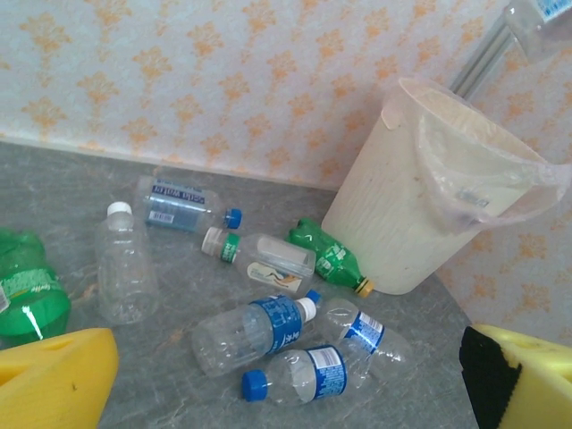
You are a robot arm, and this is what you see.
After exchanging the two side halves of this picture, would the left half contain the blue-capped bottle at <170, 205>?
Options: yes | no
no
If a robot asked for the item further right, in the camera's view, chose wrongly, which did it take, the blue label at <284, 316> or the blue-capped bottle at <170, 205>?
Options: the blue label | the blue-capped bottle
the blue-capped bottle
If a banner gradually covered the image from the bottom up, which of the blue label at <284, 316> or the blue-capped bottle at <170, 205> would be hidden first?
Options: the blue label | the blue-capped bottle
the blue label
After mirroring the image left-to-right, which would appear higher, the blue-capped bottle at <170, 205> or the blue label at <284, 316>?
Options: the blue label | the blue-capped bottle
the blue-capped bottle
